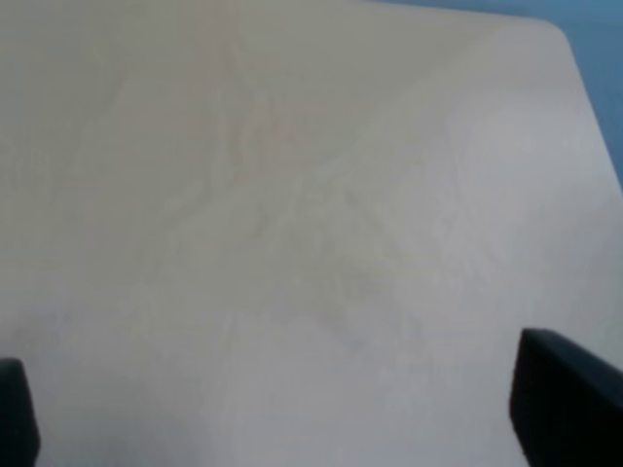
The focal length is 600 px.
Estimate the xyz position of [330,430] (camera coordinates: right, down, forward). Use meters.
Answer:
(0.008, 0.111, 0.362)

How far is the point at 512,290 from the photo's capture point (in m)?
0.427

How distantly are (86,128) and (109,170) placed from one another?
0.162 ft

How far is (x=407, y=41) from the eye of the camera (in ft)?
1.887

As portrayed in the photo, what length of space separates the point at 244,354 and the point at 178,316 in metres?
0.052

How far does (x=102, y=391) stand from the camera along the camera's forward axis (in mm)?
365

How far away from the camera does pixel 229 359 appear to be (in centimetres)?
38.2

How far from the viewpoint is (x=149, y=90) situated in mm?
512

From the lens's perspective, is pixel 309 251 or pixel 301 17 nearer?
pixel 309 251

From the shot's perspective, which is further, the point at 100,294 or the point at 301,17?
the point at 301,17

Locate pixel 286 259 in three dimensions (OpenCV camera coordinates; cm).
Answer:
(-2.2, 1.0, 42.9)

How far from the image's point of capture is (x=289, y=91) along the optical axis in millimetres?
525

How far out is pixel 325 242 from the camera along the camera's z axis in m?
0.439

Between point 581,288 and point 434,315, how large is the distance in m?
0.112

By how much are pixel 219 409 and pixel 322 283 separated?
0.364 feet

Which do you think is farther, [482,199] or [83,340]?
[482,199]

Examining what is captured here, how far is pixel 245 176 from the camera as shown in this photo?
46.9 cm

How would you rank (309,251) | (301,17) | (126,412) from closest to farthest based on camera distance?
(126,412) → (309,251) → (301,17)

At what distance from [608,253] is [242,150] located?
292mm

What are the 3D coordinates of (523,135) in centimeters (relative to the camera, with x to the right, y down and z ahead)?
(17.6, -9.4, 51.5)

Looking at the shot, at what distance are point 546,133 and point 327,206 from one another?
0.688ft

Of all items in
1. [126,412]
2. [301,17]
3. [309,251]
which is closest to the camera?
[126,412]

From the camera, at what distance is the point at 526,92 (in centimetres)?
54.6
